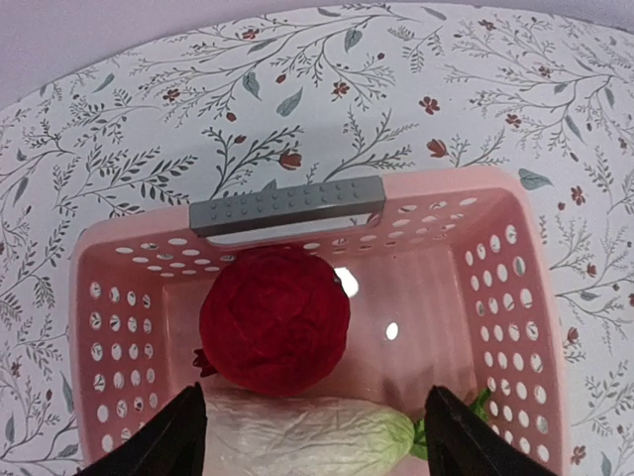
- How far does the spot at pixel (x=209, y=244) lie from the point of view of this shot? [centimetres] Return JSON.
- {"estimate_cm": 15.1}
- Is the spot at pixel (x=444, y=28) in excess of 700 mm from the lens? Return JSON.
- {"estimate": false}
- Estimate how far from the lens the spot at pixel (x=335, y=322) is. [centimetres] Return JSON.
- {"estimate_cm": 14.4}
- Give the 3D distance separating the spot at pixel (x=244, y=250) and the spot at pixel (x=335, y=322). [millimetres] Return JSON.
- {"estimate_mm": 56}
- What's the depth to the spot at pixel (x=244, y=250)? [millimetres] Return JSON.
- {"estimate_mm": 161}
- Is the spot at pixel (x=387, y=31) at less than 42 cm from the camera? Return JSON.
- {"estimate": true}
